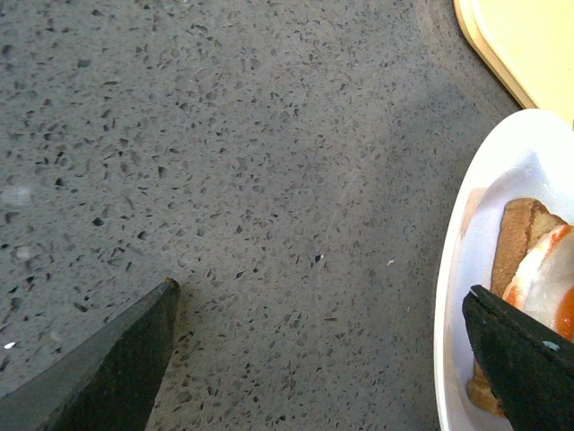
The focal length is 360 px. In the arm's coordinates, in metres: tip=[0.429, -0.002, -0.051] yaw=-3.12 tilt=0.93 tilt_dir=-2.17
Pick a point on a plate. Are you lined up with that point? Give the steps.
Plate: at (525, 159)
Where the gripper would land if it went straight down: (270, 293)
Error right in the image ≈ 0.131 m
Error up in the image ≈ 0.068 m
Image right, in the arm's axes = (cos(yaw), sin(yaw)) = (cos(-3.12), sin(-3.12)) = (-1.000, -0.022)
Image up, in the arm's axes = (-sin(yaw), cos(yaw)) = (0.022, -1.000)
Move = error right × image right + error up × image up = 0.131 × (-1.000, -0.022) + 0.068 × (0.022, -1.000) = (-0.130, -0.071) m
Target = tip + move = (0.429, -0.002) + (-0.130, -0.071) = (0.299, -0.073) m
Length of the move = √((-0.130)² + (-0.071)²) = 0.148 m
Lined up (within 0.02 m)? 0.148 ≥ 0.02, so no
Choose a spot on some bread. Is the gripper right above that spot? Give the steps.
Bread: at (526, 220)
Where the gripper would land if it went straight down: (270, 293)
Error right in the image ≈ 0.146 m
Error up in the image ≈ 0.040 m
Image right, in the arm's axes = (cos(yaw), sin(yaw)) = (cos(-3.12), sin(-3.12)) = (-1.000, -0.022)
Image up, in the arm's axes = (-sin(yaw), cos(yaw)) = (0.022, -1.000)
Move = error right × image right + error up × image up = 0.146 × (-1.000, -0.022) + 0.040 × (0.022, -1.000) = (-0.145, -0.043) m
Target = tip + move = (0.429, -0.002) + (-0.145, -0.043) = (0.284, -0.045) m
Length of the move = √((-0.145)² + (-0.043)²) = 0.151 m
Lined up (within 0.02 m)? 0.151 ≥ 0.02, so no
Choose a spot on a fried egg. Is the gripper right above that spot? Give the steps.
Fried egg: at (541, 289)
Where the gripper would land if it went straight down: (270, 293)
Error right in the image ≈ 0.138 m
Error up in the image ≈ 0.003 m
Image right, in the arm's axes = (cos(yaw), sin(yaw)) = (cos(-3.12), sin(-3.12)) = (-1.000, -0.022)
Image up, in the arm's axes = (-sin(yaw), cos(yaw)) = (0.022, -1.000)
Move = error right × image right + error up × image up = 0.138 × (-1.000, -0.022) + 0.003 × (0.022, -1.000) = (-0.138, -0.006) m
Target = tip + move = (0.429, -0.002) + (-0.138, -0.006) = (0.291, -0.008) m
Length of the move = √((-0.138)² + (-0.006)²) = 0.138 m
Lined up (within 0.02 m)? 0.138 ≥ 0.02, so no
